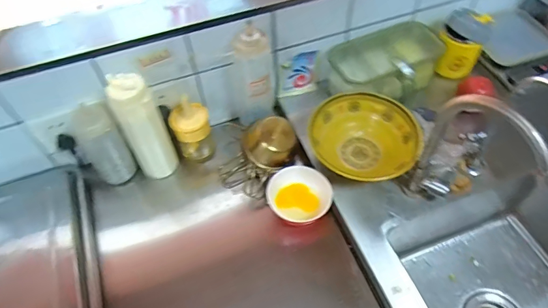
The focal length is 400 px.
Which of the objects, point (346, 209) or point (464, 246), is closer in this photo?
point (346, 209)

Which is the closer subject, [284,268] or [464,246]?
[284,268]

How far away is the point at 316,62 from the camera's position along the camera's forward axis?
801mm

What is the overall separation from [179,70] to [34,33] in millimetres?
231

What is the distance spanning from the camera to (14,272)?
624mm

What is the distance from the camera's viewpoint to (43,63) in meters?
0.61

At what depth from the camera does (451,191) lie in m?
0.67

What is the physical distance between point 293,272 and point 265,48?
0.37 metres

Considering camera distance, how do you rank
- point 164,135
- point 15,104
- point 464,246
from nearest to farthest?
point 15,104
point 164,135
point 464,246

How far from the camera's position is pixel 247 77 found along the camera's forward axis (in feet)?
2.30

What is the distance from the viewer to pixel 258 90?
28.19 inches

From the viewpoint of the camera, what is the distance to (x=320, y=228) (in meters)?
0.69

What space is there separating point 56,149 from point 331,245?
0.51 meters

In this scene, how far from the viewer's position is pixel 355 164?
0.72m

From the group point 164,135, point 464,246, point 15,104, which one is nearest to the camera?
point 15,104

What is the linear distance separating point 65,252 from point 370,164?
20.85 inches

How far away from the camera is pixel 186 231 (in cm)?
69.6

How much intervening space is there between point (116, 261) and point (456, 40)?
0.73 m

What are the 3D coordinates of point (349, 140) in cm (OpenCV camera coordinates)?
(13.9, -2.5, 73.8)

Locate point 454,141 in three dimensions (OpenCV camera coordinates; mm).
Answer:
(327, -22, 727)

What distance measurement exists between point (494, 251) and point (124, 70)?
78.5 cm

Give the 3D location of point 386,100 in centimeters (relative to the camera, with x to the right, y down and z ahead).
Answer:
(20.3, -9.6, 72.3)

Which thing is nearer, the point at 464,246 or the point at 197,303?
the point at 197,303
